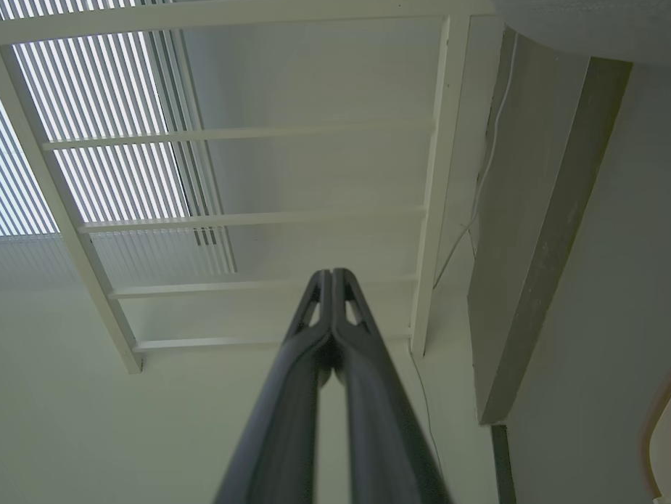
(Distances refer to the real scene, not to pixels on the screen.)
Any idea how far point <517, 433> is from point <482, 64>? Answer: approx 93cm
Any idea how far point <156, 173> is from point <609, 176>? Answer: approx 88cm
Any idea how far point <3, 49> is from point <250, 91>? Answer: approx 48cm
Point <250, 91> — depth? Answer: About 84cm.
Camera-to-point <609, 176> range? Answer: Somewhere near 59cm.
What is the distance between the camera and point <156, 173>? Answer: Around 78cm.
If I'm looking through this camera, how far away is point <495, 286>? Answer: About 88cm.
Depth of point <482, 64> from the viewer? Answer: I'd say 82cm.
